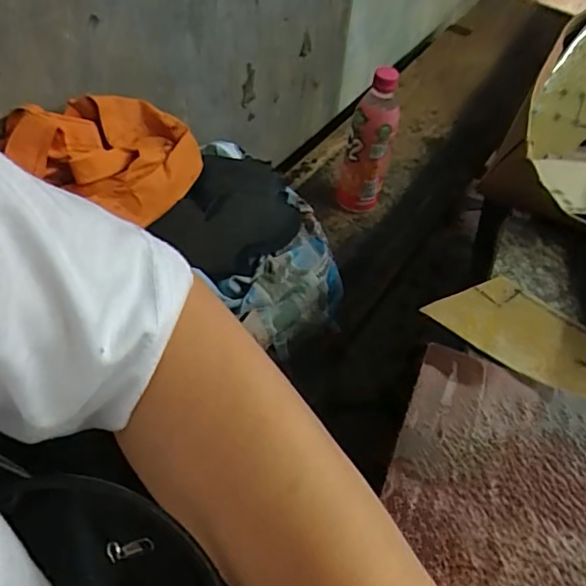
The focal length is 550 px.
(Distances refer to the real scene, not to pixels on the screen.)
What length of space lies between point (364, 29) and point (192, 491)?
3.627 feet

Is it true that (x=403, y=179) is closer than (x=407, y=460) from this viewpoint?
No

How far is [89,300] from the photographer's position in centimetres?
19.2

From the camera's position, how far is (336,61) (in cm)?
103.9

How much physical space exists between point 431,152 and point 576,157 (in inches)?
18.77

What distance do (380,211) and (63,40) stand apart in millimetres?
470

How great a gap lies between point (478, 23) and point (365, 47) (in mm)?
318

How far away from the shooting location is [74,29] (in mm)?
587

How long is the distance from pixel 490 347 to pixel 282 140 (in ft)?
2.526

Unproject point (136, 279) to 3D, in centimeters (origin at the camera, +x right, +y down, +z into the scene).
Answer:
(-6.0, -0.5, 21.2)

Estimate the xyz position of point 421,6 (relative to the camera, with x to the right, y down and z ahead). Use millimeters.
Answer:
(305, -683, 1332)

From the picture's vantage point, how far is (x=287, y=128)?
1.017 metres

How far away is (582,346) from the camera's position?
340mm

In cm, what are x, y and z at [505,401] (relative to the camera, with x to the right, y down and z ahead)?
(11.3, 5.8, 29.6)

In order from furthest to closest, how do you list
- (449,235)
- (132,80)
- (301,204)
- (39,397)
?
(449,235)
(132,80)
(301,204)
(39,397)

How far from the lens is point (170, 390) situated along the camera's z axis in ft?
0.729

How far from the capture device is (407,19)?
1297 millimetres

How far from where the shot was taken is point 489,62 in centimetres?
110.0

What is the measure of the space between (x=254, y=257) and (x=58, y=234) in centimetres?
40.6

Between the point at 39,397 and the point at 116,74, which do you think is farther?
the point at 116,74

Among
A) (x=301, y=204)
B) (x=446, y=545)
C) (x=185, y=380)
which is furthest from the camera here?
(x=301, y=204)

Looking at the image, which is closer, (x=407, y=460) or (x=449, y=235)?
(x=407, y=460)

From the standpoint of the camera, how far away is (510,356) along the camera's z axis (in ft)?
1.093
